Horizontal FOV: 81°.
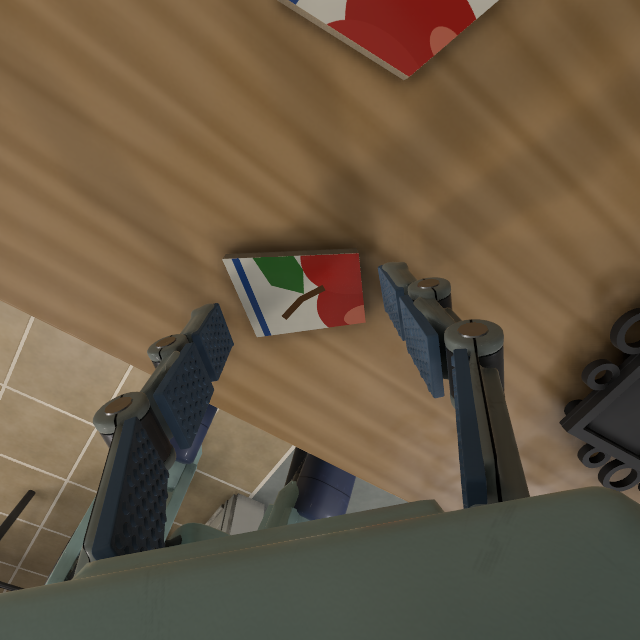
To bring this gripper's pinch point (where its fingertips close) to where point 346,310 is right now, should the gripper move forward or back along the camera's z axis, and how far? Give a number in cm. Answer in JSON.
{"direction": "forward", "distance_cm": 2.7}

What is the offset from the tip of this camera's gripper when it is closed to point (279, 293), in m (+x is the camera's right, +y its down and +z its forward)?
(-0.013, -0.015, 0.022)

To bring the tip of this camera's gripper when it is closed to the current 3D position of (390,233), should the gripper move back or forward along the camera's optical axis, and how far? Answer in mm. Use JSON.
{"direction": "forward", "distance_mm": 20}

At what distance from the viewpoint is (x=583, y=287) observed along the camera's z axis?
20.5cm

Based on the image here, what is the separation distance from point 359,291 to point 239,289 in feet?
0.20

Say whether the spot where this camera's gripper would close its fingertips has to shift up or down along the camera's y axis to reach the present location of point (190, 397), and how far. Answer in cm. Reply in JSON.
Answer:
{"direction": "down", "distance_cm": 2.7}

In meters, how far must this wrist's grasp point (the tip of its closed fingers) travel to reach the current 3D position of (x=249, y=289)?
0.04

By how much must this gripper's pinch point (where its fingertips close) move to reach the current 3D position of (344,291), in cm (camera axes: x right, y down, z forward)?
(2.0, -1.6, 2.3)

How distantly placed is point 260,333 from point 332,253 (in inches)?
2.27

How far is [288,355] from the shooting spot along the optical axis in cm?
21.9

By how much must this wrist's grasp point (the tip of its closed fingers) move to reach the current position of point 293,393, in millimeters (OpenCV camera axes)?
(-8, 44, 60)

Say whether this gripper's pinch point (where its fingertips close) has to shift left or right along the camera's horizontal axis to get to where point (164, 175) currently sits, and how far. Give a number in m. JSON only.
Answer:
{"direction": "left", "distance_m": 0.065}

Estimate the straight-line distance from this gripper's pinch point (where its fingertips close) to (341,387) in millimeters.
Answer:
74

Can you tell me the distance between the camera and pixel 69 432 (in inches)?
51.48

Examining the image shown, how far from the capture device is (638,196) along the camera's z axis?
18.5cm

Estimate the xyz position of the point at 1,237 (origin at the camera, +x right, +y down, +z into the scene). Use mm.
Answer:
(-157, -41, 185)

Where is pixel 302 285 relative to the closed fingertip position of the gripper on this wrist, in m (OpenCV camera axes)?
(-0.001, -0.019, 0.020)

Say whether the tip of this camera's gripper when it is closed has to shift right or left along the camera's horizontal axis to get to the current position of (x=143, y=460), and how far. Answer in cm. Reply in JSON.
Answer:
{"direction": "left", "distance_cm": 4.1}

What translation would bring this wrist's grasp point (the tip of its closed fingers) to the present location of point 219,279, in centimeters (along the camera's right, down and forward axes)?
(-4.5, -2.2, 2.8)

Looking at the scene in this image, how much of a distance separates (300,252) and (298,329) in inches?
1.61
